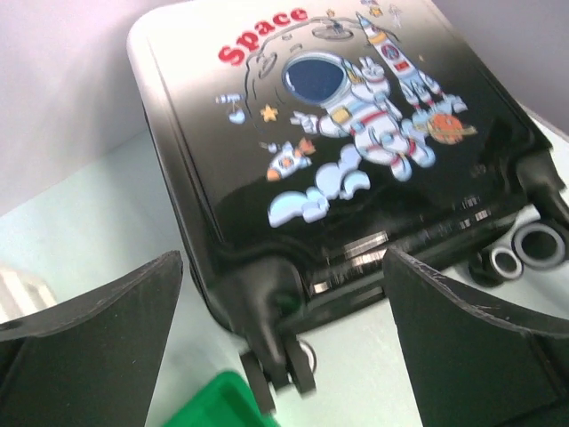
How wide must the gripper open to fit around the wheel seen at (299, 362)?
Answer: About 18 mm
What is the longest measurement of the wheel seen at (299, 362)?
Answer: About 46 mm
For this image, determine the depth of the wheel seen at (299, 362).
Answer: About 284 mm
